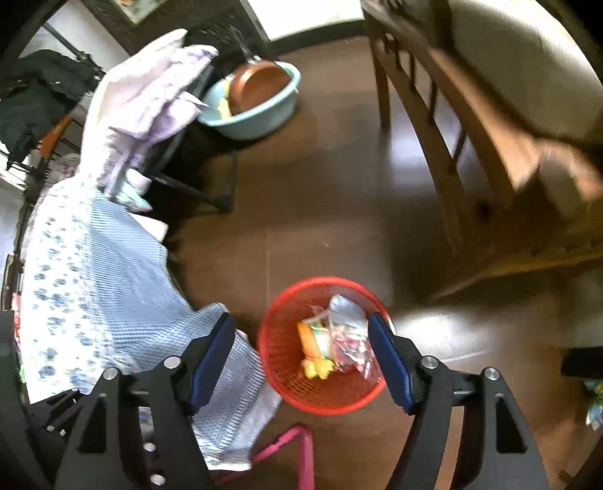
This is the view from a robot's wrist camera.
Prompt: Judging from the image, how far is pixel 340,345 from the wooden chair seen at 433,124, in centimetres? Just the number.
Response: 35.3

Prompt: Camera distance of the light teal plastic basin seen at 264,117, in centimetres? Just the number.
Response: 62.4

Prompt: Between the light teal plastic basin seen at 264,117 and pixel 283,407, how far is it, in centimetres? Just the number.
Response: 81.4

